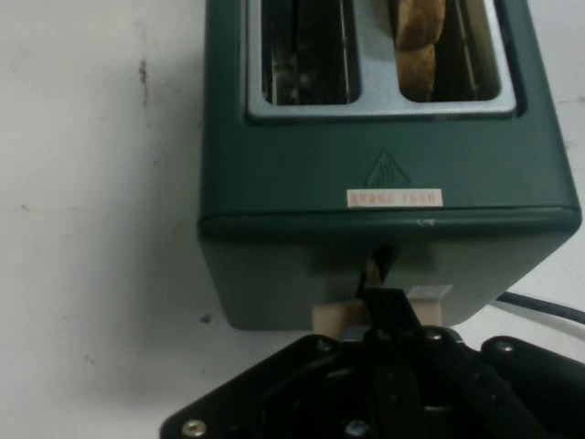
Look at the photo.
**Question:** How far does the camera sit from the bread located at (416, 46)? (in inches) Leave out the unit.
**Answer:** 7.8

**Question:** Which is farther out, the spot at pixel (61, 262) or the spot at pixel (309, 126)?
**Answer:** spot at pixel (61, 262)

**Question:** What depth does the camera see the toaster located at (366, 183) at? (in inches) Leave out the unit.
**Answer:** 7.0

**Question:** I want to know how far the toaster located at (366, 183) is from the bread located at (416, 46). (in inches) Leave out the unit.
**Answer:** 2.3

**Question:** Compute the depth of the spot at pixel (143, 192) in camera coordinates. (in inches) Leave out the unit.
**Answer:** 13.5

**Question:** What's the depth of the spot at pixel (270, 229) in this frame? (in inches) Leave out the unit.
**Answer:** 6.8

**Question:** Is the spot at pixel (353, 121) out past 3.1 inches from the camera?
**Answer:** yep

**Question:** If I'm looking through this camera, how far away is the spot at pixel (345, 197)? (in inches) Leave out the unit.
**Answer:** 6.9

